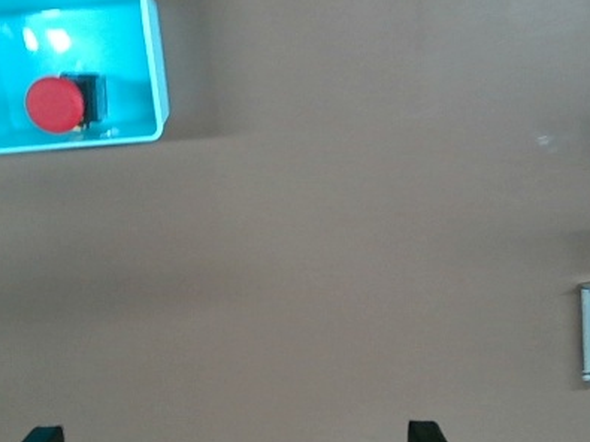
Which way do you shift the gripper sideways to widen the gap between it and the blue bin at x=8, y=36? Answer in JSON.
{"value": "right"}
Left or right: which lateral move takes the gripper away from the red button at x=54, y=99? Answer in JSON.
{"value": "right"}
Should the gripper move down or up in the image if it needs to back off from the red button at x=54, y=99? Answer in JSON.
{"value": "down"}
